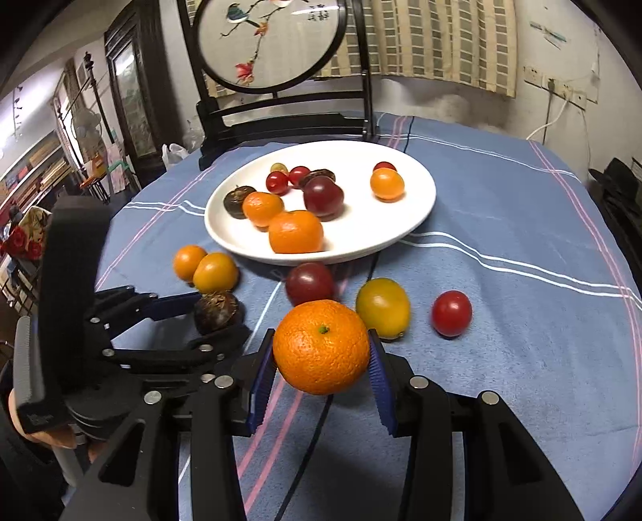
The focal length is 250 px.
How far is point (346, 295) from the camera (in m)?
0.19
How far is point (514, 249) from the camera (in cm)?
19.7
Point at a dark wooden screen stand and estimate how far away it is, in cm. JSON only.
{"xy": [273, 120], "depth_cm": 41.0}
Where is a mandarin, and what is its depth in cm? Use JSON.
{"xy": [321, 347], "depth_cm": 9.7}
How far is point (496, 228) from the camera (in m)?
0.22
